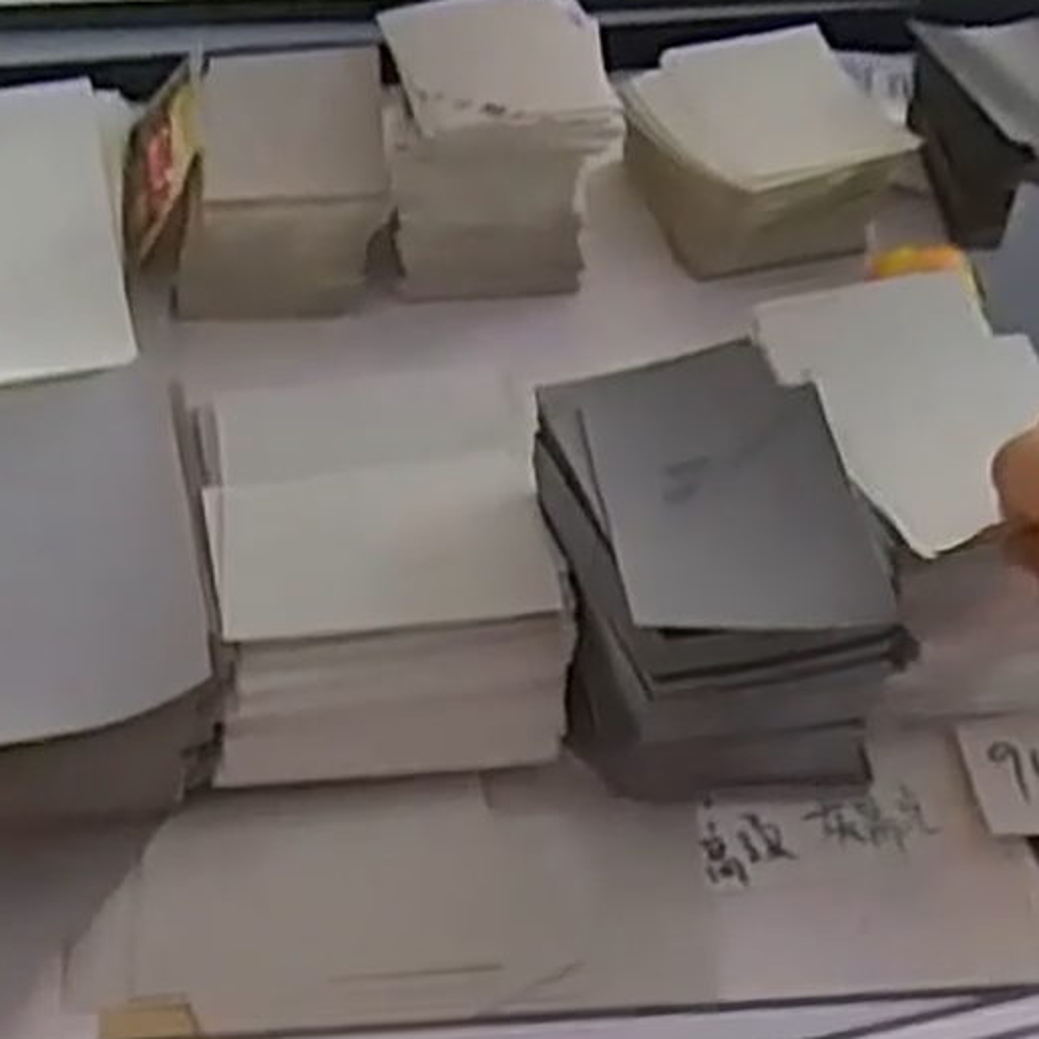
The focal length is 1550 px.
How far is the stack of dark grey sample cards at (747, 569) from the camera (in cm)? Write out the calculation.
Opposite edges: (727, 340), (724, 789)
Real size: about 15.0 cm
Size in the image = sqrt((727 - 724)^2 + (789 - 340)^2) = 449 px
Distance from the camera = focal length * real size / size in the image = 1550 * 15.0 / 449 = 51.8 cm
